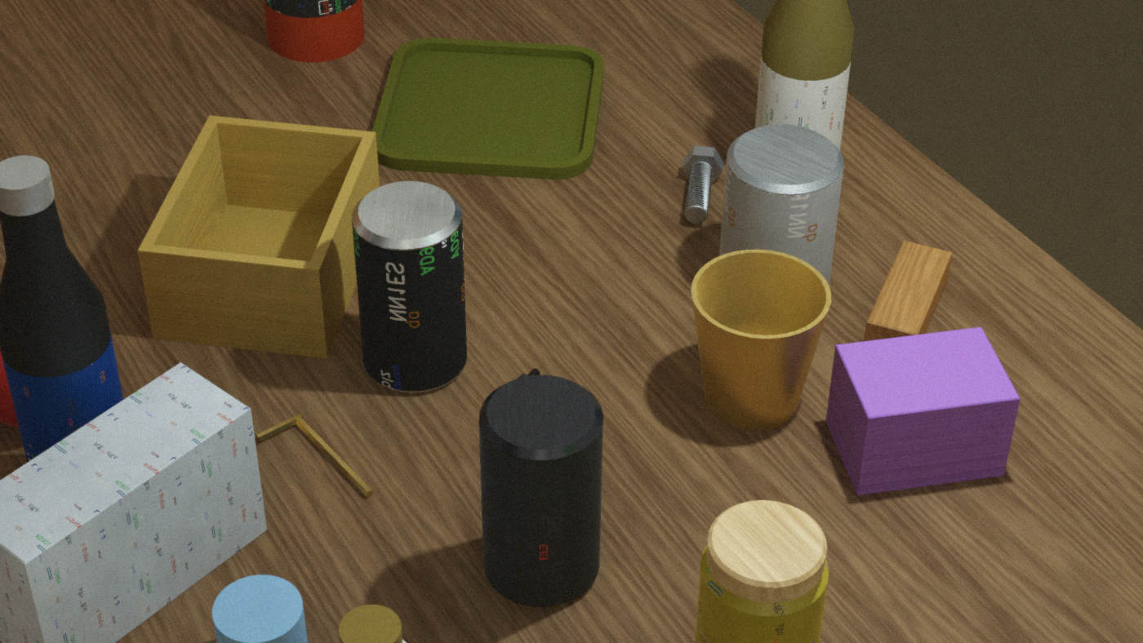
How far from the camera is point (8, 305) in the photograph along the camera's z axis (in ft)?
3.444

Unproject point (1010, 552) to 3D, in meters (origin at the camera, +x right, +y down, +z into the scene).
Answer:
(0.253, 0.133, 1.131)

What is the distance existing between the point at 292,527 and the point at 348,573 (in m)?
0.050

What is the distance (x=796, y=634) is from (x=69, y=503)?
1.247ft

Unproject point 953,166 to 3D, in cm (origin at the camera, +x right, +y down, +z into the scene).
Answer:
(49.6, -20.2, 254.8)

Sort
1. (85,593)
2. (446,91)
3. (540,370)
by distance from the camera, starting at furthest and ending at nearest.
(446,91), (540,370), (85,593)

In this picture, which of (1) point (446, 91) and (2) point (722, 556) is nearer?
(2) point (722, 556)

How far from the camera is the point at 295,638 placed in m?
1.038

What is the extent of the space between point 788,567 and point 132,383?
477 millimetres

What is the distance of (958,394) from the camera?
113.8 centimetres

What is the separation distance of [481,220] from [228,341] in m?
0.208

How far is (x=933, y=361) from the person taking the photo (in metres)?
1.160

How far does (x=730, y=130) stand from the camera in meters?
1.451

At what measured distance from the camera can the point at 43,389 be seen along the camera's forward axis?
3.521 feet

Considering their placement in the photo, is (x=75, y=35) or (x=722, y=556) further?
(x=75, y=35)

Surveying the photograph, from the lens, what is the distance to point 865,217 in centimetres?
137.2

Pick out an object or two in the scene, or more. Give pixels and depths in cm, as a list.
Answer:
- box (921, 410): 112.8 cm

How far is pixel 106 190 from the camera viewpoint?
1389 mm
